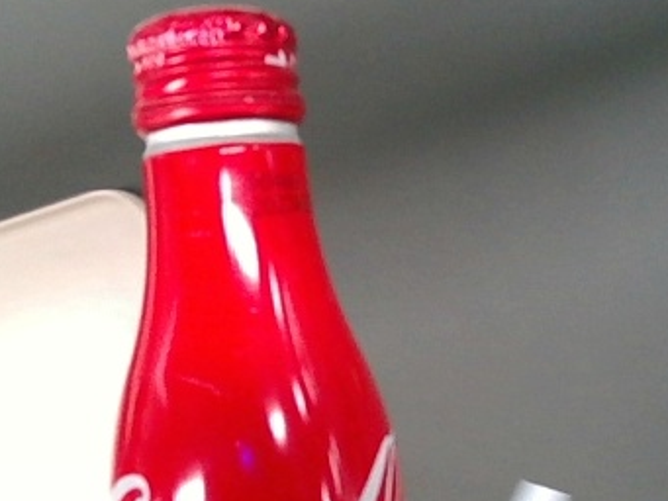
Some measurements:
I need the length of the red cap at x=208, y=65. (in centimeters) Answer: 2.5 cm.
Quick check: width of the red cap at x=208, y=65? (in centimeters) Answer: 1.7 cm.
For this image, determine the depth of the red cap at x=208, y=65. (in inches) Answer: 4.4 in.
